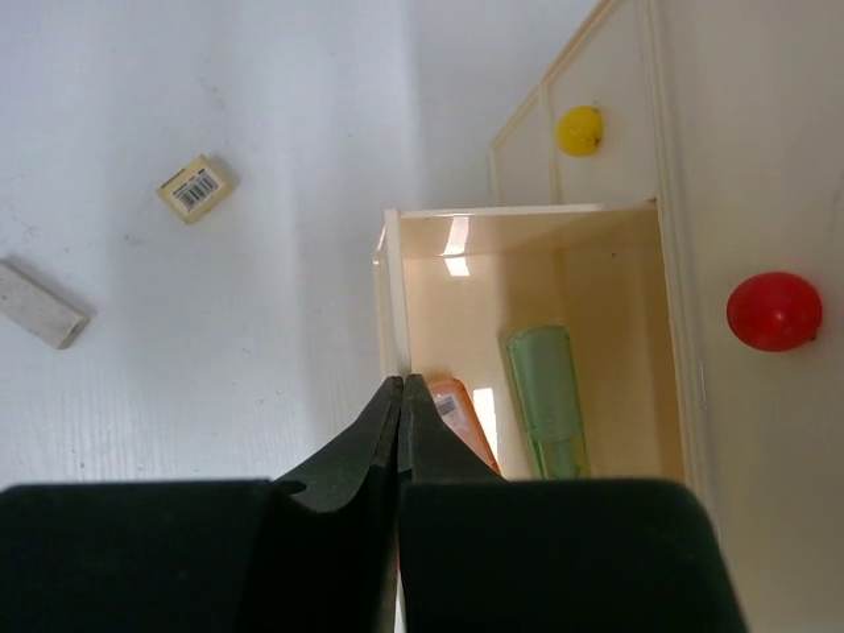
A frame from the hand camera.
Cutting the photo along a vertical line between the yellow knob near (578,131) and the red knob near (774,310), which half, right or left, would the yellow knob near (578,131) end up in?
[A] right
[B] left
B
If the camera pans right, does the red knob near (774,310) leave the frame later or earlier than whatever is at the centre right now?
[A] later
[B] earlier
A
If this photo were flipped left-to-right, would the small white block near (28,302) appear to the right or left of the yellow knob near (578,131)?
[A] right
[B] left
A
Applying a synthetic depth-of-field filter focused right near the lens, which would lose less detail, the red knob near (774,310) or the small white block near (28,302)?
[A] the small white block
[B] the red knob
B
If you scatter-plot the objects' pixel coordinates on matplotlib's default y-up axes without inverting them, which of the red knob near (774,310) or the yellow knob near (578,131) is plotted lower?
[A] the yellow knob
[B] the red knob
A
